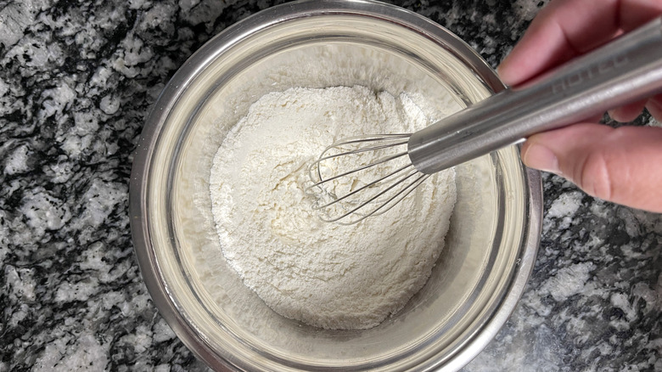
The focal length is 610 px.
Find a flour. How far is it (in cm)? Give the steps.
Pixel: (295, 231)
Opposite edges: (255, 104), (389, 314)
Apparent size = sqrt((389 - 255)^2 + (314 - 104)^2) = 249 px
Actual size ≈ 15.1 cm
Distance from the camera = focal length * actual size / apparent size = 610 * 15.1 / 249 = 37.0 cm
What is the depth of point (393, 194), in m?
0.380
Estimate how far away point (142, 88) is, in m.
0.379
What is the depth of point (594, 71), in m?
0.251
